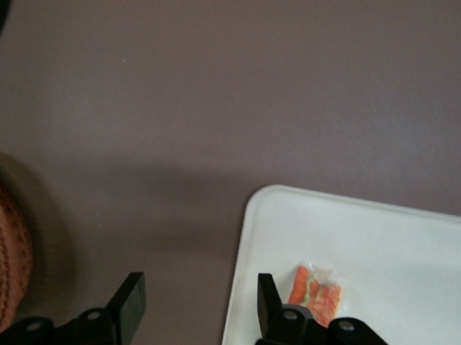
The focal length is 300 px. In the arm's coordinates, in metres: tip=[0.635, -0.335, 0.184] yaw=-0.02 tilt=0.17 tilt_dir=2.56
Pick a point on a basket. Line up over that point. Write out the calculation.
Basket: at (4, 250)
Spot straight below the gripper: (236, 222)
Gap right in the picture ≈ -0.246 m
Gap up in the picture ≈ -0.023 m
Picture right, in the arm's axes = (cos(yaw), sin(yaw)) = (cos(-0.02), sin(-0.02)) = (1.000, -0.020)
Picture up, in the arm's axes = (-sin(yaw), cos(yaw)) = (0.020, 1.000)
Move = gap right · picture right + gap up · picture up = -0.246 · (1.000, -0.020) + (-0.023) · (0.020, 1.000) = (-0.246, -0.018) m
Goal = tip + move = (0.635, -0.335) + (-0.246, -0.018) = (0.389, -0.353) m
Distance to move = √((-0.246)² + (-0.018)²) = 0.247 m
Lined up already (within 0.02 m)? 0.247 ≥ 0.02, so no
